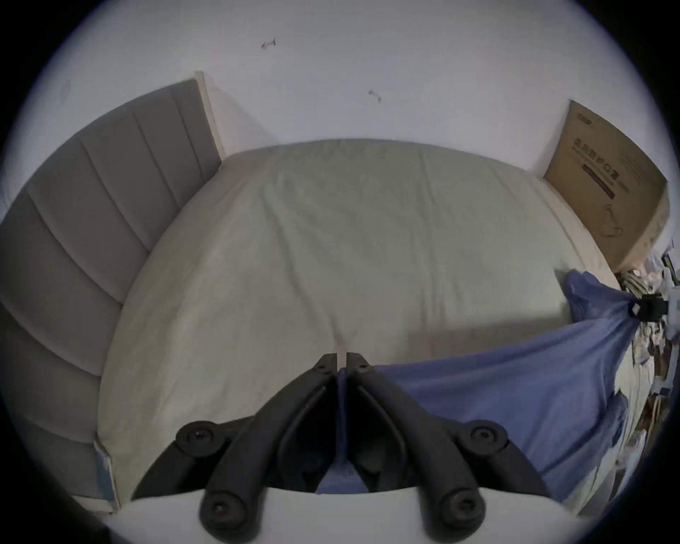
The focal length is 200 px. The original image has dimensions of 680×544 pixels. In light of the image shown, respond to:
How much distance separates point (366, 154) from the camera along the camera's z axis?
0.517 metres

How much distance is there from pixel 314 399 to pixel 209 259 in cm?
32.5

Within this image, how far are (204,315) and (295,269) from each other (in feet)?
0.489

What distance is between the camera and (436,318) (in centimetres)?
22.8

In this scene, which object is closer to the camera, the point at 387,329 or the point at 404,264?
the point at 387,329

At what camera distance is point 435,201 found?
0.371 metres

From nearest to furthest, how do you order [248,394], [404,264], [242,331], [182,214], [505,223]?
1. [248,394]
2. [242,331]
3. [404,264]
4. [505,223]
5. [182,214]

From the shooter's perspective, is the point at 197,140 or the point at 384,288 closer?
the point at 384,288

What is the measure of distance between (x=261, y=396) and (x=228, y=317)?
11.3 centimetres

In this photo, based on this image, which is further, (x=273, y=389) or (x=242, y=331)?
(x=242, y=331)

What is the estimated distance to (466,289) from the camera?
0.249 metres

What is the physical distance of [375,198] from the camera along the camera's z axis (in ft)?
1.231

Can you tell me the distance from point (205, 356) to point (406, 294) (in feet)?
0.899

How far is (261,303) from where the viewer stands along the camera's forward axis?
25.0 centimetres

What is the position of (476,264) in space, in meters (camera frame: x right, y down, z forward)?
(0.216, -0.013, 0.274)

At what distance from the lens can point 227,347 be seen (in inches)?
8.45

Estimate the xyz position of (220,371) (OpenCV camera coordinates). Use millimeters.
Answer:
(-144, 119, 196)

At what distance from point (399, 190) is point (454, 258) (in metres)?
0.199

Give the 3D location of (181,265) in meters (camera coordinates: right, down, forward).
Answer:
(-0.296, -0.013, 0.300)

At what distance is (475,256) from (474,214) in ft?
0.416

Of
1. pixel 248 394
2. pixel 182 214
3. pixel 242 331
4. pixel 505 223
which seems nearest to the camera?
pixel 248 394

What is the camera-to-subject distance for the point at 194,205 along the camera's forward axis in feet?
1.403

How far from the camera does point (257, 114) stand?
0.528m
